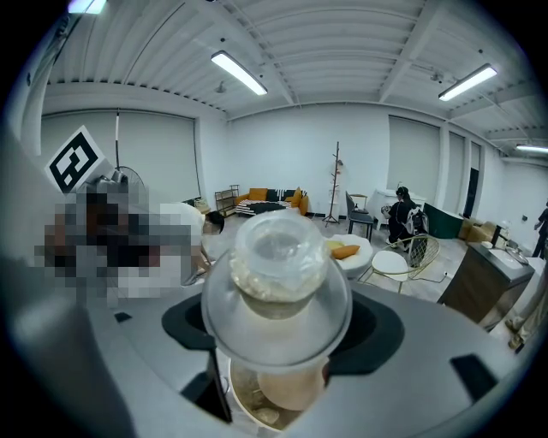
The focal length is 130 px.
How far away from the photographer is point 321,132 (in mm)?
2481

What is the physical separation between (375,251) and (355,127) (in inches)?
99.24

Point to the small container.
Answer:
(276, 275)

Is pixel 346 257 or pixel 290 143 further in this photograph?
pixel 290 143

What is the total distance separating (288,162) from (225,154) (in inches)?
69.80

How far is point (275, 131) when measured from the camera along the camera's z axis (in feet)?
9.243

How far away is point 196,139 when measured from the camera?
8.293 feet

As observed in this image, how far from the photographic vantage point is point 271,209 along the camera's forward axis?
9.233 feet

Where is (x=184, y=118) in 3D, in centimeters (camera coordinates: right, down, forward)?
(-211.4, -226.1, 215.5)

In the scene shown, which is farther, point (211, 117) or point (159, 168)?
point (211, 117)

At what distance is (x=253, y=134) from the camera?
119.12 inches

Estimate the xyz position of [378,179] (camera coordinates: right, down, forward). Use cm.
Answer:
(219.3, -83.2, 235.2)

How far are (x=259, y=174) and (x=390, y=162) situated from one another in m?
3.129

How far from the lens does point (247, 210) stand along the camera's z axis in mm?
3018

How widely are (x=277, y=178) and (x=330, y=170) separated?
128.2cm

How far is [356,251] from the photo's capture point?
1.210 metres

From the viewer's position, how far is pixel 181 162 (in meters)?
2.373

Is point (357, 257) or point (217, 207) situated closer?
point (357, 257)
